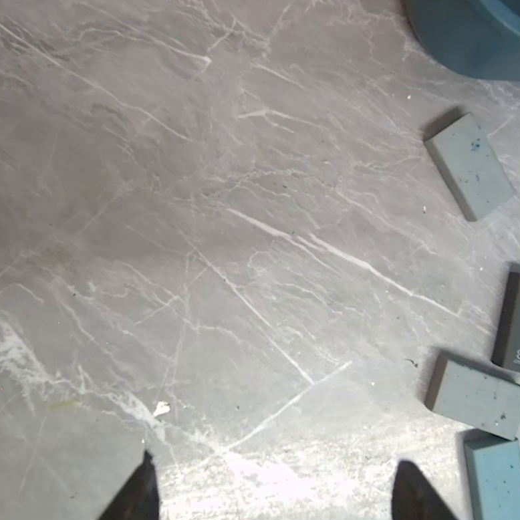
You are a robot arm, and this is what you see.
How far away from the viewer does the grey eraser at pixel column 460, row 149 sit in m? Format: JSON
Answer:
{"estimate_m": 0.22}
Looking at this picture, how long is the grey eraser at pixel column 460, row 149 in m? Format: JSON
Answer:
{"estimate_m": 0.04}
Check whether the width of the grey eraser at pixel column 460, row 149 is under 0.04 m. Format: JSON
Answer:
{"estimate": true}
